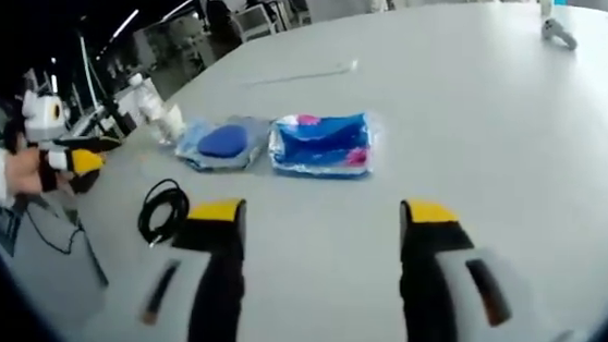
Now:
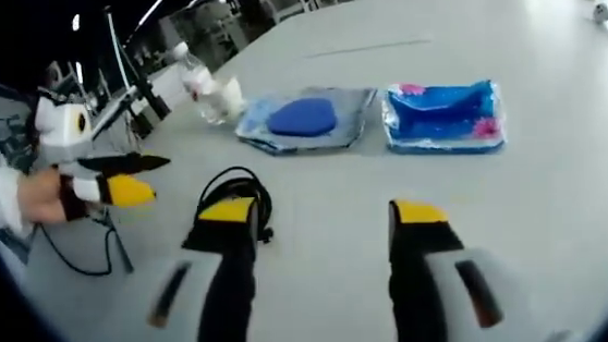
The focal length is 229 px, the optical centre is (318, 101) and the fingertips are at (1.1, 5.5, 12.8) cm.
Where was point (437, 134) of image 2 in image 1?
[312, 161]
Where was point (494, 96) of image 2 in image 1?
[367, 127]
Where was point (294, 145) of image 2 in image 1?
[211, 164]
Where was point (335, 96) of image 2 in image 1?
[249, 124]
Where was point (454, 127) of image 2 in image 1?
[329, 155]
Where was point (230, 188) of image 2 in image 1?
[168, 196]
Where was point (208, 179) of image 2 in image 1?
[149, 188]
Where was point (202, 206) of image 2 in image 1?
[144, 211]
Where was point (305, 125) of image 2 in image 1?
[223, 148]
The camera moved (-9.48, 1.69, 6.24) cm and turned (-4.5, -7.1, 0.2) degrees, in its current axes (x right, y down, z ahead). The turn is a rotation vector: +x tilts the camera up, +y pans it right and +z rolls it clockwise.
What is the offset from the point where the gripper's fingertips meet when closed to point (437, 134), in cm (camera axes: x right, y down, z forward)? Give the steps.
Match in image 1: (312, 161)
Lens distortion: too large to triangulate
Depth by eye ≈ 21.2 cm
Right of the camera ≈ 12.3 cm
Down from the camera ≈ 3.4 cm
From the fingertips = (right, down, depth) - fingertips = (12.3, 3.4, 21.2) - (1.1, 5.5, 12.8) = (11.2, -2.1, 8.4) cm
Between the fingers? no
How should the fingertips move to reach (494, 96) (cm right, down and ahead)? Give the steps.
Match in image 1: (367, 127)
Lens distortion: too large to triangulate
Depth by eye ≈ 18.7 cm
Right of the camera ≈ 18.3 cm
Down from the camera ≈ -0.6 cm
From the fingertips = (right, down, depth) - fingertips = (18.3, -0.6, 18.7) - (1.1, 5.5, 12.8) = (17.2, -6.1, 5.9) cm
Between the fingers? no
